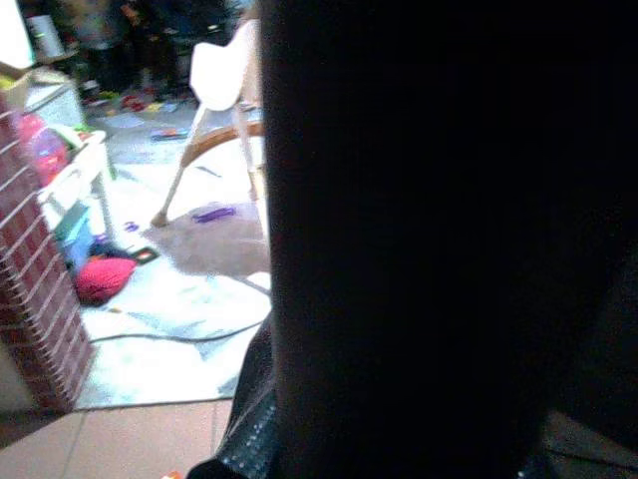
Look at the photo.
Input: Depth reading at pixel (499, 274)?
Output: 56mm
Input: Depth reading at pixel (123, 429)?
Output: 896mm
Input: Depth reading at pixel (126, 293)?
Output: 1246mm
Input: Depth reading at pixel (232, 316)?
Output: 1193mm
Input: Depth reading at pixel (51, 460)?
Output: 836mm
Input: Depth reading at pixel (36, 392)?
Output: 871mm
